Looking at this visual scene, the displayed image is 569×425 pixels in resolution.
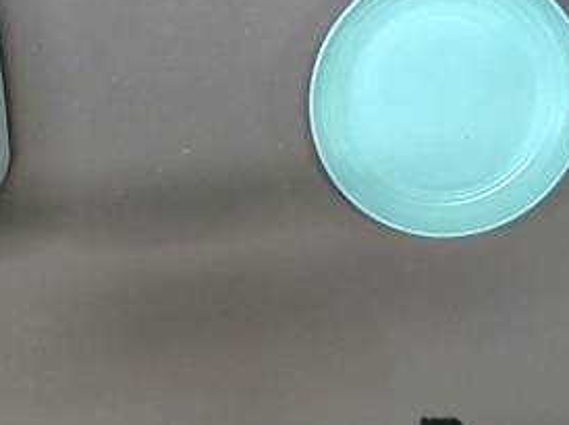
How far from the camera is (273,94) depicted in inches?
23.10

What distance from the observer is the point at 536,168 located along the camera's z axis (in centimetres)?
59.9

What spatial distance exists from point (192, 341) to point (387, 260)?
6.44 inches

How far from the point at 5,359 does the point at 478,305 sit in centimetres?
37.1

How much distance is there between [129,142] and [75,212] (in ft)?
0.226

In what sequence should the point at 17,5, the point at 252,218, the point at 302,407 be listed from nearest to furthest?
the point at 17,5
the point at 252,218
the point at 302,407

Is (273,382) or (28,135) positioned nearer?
(28,135)

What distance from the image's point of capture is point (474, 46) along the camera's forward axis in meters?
0.578

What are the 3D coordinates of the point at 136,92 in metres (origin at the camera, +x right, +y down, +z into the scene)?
(-0.109, -0.089, 0.581)

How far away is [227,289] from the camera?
626 mm

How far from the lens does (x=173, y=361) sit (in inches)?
25.22

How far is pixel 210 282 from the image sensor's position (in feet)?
2.048

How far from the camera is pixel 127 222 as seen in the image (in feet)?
1.995

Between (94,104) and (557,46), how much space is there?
0.336m

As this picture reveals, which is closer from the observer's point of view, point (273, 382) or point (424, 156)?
point (424, 156)

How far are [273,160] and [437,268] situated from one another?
151mm

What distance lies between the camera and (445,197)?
1.994 ft

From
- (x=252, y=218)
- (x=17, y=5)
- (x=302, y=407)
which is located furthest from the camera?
(x=302, y=407)

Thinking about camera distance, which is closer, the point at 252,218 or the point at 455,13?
the point at 455,13

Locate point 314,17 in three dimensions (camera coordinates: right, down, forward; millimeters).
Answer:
(21, -141, 573)

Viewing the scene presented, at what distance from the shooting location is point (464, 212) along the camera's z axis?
1.993 ft

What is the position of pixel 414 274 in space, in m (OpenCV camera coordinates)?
(0.098, 0.046, 0.630)

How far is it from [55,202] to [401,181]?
260mm
